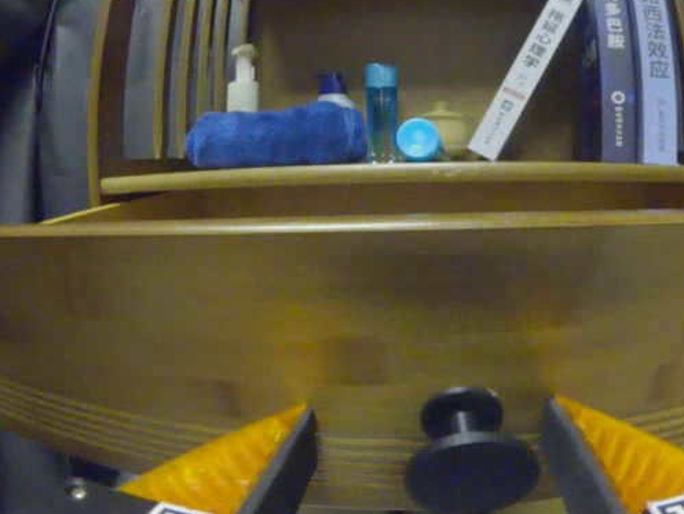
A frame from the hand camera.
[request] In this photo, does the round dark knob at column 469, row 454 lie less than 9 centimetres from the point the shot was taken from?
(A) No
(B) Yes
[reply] A
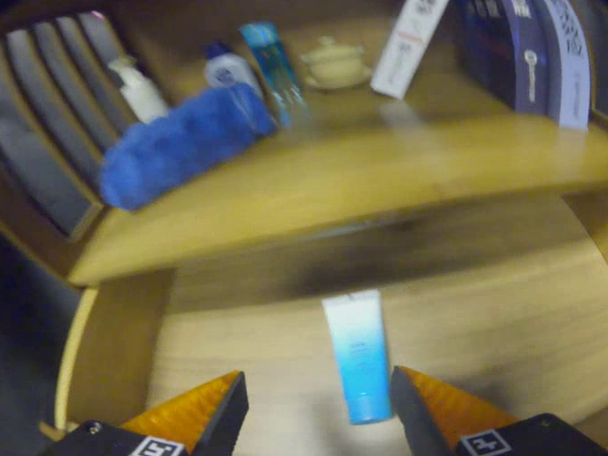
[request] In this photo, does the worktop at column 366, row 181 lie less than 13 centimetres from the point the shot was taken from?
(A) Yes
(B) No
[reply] B
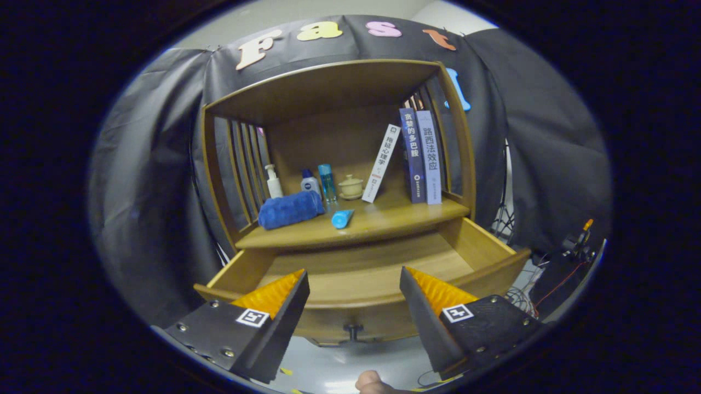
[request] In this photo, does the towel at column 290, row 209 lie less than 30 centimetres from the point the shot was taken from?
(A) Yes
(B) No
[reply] B
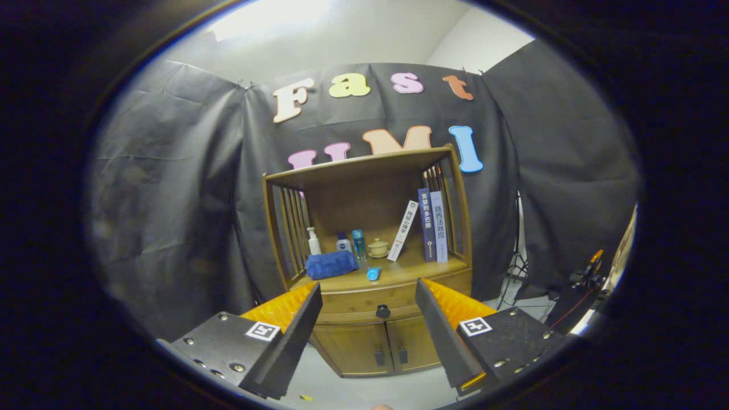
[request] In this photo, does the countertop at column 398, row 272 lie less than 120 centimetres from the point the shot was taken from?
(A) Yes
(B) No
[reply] A
